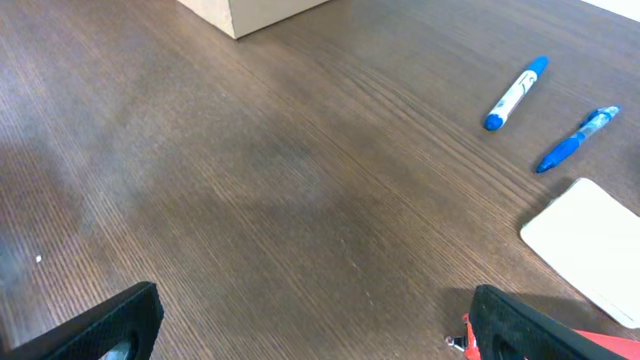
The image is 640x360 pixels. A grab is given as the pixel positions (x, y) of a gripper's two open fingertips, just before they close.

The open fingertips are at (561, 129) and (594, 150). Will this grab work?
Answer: Yes

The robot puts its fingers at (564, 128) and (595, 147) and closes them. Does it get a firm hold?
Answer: Yes

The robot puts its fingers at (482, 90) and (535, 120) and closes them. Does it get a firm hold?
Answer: Yes

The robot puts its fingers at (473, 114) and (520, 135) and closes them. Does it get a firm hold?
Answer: No

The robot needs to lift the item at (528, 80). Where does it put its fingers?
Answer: [[499, 86], [533, 102]]

